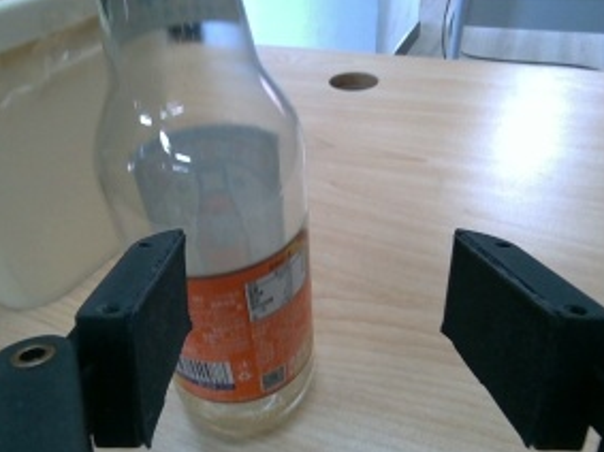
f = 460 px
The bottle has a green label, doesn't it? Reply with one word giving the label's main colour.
Orange

How far away from the viewer does the point at (297,340) sit, in inches?
6.5 inches.

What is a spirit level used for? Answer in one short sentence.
A spirit level is used to check whether a surface is horizontal or vertical.

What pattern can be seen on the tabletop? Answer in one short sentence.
The tabletop has a light wood-grain pattern.

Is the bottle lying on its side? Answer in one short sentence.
No, the bottle is standing upright.

Which is further off, the bottle at pixel (225,237) or the point at (13,423)?
The bottle at pixel (225,237).

